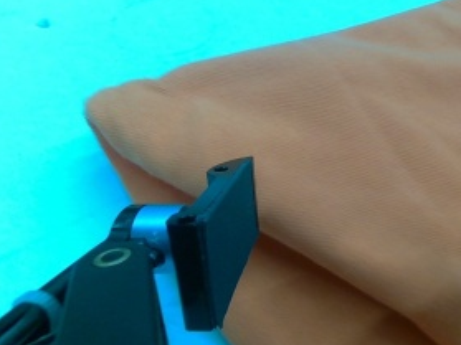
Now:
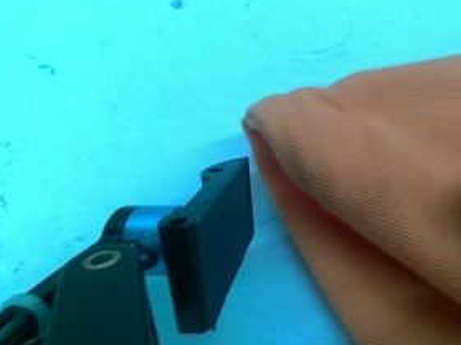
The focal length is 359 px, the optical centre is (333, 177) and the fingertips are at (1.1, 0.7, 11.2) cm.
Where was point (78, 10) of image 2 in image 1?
out of view
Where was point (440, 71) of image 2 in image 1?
[264, 56]
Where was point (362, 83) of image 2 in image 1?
[188, 72]
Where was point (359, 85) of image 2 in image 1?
[185, 73]
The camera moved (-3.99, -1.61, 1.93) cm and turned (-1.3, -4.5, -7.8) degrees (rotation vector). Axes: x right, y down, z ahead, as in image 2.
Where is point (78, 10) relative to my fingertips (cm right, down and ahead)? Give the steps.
In image 1: out of view, so can't triangulate
Depth by eye ≈ 14.7 cm
Right of the camera ≈ -10.6 cm
Down from the camera ≈ -6.9 cm
Offset = (right, down, depth) - fingertips = (-10.6, -6.9, 14.7) - (1.1, 0.7, 11.2) = (-11.7, -7.6, 3.5) cm
Between the fingers? no
